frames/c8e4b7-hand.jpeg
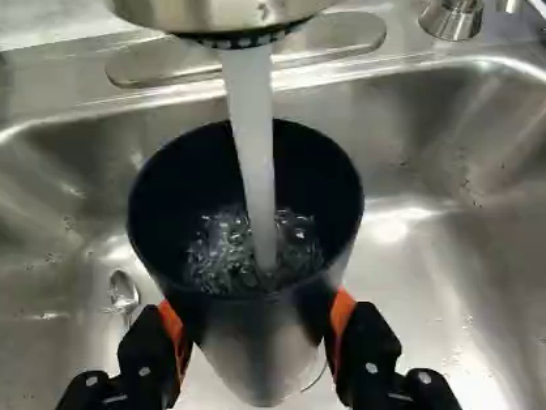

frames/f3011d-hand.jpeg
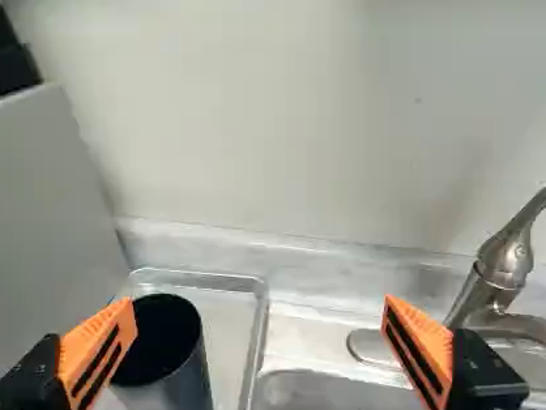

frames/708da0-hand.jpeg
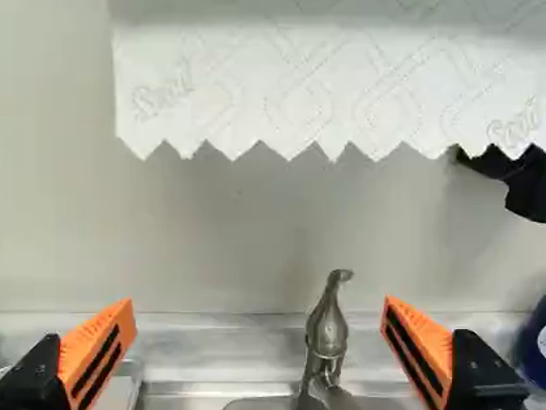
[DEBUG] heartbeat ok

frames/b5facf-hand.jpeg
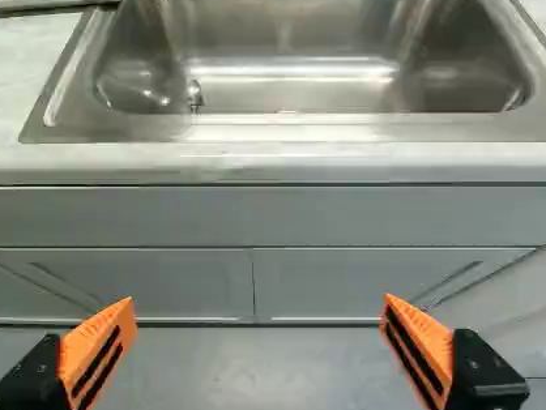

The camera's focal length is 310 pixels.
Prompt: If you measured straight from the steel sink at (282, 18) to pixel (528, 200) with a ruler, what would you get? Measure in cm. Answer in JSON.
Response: {"estimate_cm": 54.2}

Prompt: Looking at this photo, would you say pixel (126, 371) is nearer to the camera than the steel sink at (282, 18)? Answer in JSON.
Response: {"estimate": false}

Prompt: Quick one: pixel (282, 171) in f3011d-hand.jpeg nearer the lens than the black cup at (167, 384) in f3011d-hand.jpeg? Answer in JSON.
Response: {"estimate": false}

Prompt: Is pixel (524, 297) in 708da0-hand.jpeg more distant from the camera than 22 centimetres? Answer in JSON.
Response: {"estimate": true}

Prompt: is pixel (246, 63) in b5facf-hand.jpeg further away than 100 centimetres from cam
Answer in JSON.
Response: {"estimate": false}

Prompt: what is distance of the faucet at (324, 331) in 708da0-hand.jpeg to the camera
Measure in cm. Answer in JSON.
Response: {"estimate_cm": 33.6}

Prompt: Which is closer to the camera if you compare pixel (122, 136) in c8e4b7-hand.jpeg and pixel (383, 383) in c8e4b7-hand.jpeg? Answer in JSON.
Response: {"estimate": "pixel (383, 383) in c8e4b7-hand.jpeg"}

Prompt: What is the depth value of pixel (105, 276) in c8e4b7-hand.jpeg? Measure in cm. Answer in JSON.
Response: {"estimate_cm": 40.1}

